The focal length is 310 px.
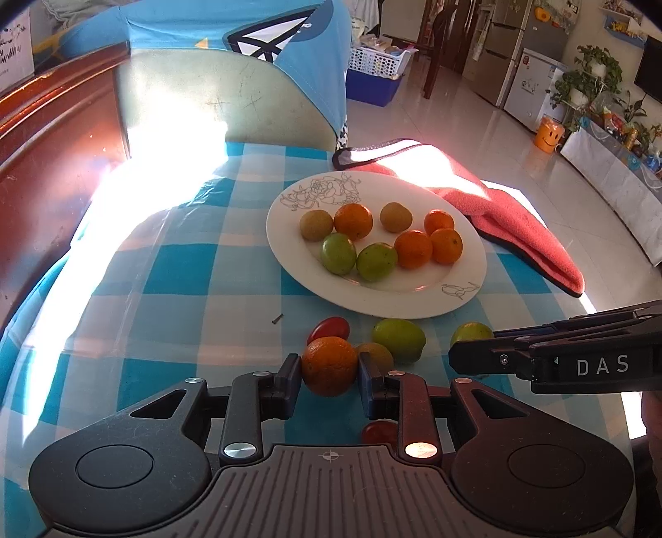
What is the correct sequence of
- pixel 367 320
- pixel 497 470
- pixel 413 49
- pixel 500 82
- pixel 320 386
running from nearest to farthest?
pixel 497 470 → pixel 320 386 → pixel 367 320 → pixel 413 49 → pixel 500 82

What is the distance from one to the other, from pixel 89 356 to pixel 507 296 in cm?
36.5

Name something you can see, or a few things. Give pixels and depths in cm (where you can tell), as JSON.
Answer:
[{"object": "red tomato", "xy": [328, 329]}, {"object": "white plate", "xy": [298, 265], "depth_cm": 23.6}]

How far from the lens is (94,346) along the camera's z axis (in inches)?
7.06

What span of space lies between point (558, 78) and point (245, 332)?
2881 mm

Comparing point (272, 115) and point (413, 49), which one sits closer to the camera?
point (272, 115)

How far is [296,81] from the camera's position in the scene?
1.070ft

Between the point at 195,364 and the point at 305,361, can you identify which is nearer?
the point at 305,361

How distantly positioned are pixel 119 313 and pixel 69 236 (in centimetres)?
15.3

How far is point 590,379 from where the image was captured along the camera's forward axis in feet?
0.248

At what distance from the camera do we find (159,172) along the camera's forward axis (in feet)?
1.094

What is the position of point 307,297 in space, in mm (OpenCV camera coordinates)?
(-19, 9, 235)

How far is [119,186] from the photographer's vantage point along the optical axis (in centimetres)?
30.7

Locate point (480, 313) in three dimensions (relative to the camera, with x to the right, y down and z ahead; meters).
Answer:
(0.128, 0.023, 0.245)

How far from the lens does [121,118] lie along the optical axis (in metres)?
0.317

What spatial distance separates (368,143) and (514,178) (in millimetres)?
784

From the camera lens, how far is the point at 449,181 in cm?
33.8

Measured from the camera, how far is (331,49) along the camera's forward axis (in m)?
0.302
